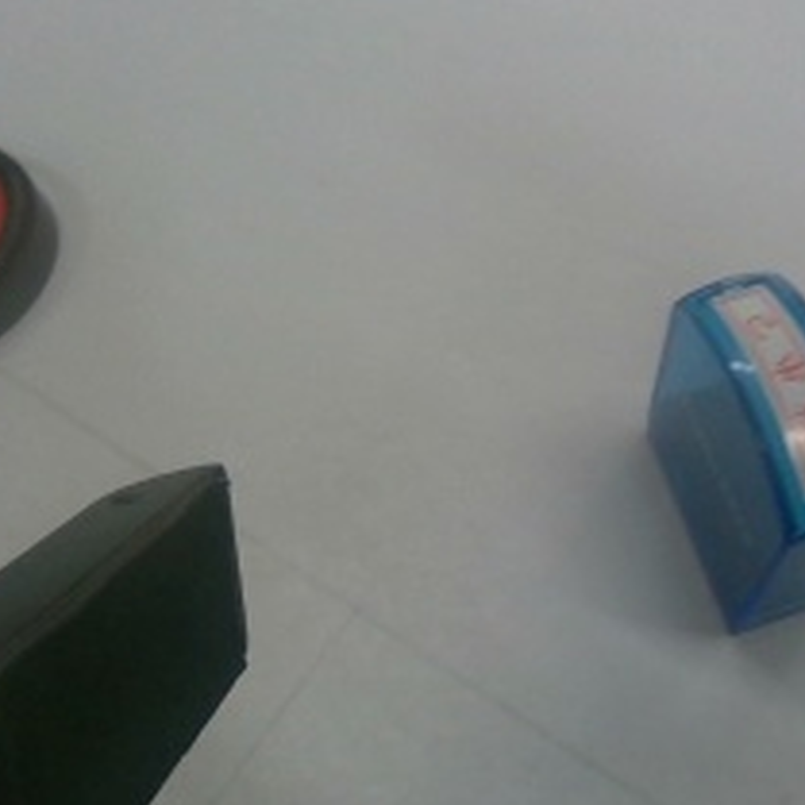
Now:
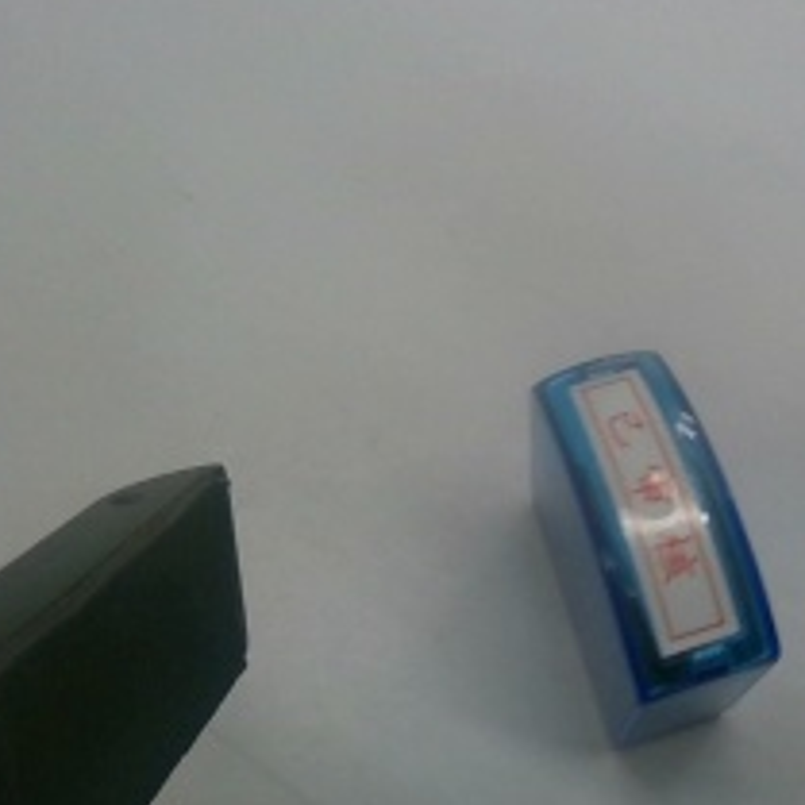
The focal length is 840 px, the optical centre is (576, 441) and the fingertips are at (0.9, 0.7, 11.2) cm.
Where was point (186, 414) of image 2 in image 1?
[330, 365]
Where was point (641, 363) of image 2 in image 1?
[767, 279]
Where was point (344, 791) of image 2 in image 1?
[497, 672]
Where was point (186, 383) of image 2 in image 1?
[328, 339]
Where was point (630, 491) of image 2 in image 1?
[772, 372]
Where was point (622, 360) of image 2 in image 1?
[749, 277]
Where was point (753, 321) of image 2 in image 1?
out of view
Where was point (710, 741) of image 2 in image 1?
out of view
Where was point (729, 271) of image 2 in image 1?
out of view
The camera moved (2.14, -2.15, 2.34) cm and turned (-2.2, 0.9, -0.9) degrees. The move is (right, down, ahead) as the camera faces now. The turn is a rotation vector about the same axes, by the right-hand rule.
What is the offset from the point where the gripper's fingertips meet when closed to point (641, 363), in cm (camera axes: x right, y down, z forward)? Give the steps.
Match in image 1: (767, 279)
Lens distortion: small
Without the rotation = (767, 279) rotated by (2.2, -0.9, 0.9) degrees = (757, 249)
Disparity in x = 757 - 641 = 116 px
Pixels from centre = 757 - 576 = 181 px
Depth = (focal length * move right - pixels from centre * move ahead) / disparity = (840 * 2.14 - 181 * 2.34) / 116 = (1797.6 - 423.54) / 116 = 1374.06 / 116 = 11.8 cm
Right of the camera = (x - centre x) * depth / focal length = (641 - 576) * 11.8 / 840 = 0.9 cm
Down from the camera = (y - centre y) * depth / focal length = (363 - 441) * 11.8 / 840 = -1.1 cm
Offset = (right, down, depth) - fingertips = (0.9, -1.1, 11.8) - (0.9, 0.7, 11.2) = (0.0, -1.8, 0.6) cm
Between the fingers? maybe
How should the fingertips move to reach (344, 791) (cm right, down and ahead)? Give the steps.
Match in image 1: (497, 672)
Lens distortion: small
Without the rotation = (497, 672) rotated by (2.2, -0.9, 0.9) degrees = (481, 637)
Disparity in y = 637 - 791 = -154 px
Pixels from centre = 637 - 441 = 196 px
Depth = (focal length * move down - pixels from centre * move ahead) / disparity = (840 * (-2.15) - 196 * 2.34) / (-154) = (-1806 - 458.64) / (-154) = -2264.64 / (-154) = 14.7 cm
Right of the camera = (x - centre x) * depth / focal length = (344 - 576) * 14.7 / 840 = -4.1 cm
Down from the camera = (y - centre y) * depth / focal length = (791 - 441) * 14.7 / 840 = 6.1 cm
Offset = (right, down, depth) - fingertips = (-4.1, 6.1, 14.7) - (0.9, 0.7, 11.2) = (-5.0, 5.4, 3.5) cm
Between the fingers? no
